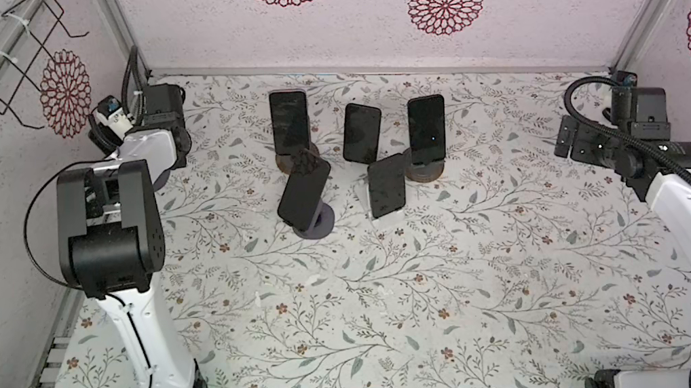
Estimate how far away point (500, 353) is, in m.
0.831
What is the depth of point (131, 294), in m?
0.559
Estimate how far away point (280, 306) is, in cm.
87.7
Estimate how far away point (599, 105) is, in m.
1.183
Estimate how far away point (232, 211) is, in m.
0.993
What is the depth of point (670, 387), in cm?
55.7
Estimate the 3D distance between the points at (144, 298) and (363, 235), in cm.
47.3
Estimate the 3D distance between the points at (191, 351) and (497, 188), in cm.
63.9
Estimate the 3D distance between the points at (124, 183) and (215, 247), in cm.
43.1
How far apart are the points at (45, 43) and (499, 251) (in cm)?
87.1
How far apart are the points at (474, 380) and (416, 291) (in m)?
0.166
